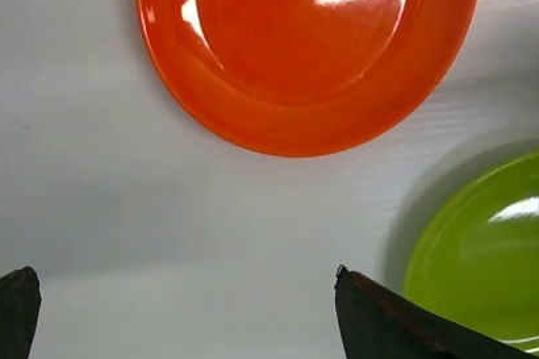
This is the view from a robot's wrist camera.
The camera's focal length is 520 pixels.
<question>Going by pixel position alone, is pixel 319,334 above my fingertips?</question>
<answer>no</answer>
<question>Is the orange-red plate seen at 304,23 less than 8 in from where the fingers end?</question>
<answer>yes</answer>
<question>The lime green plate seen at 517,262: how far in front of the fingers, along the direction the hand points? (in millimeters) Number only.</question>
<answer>83</answer>
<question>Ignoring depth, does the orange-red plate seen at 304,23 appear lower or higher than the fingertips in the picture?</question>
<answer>higher</answer>
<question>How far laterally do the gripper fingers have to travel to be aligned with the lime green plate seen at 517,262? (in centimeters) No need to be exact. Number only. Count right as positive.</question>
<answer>+18</answer>
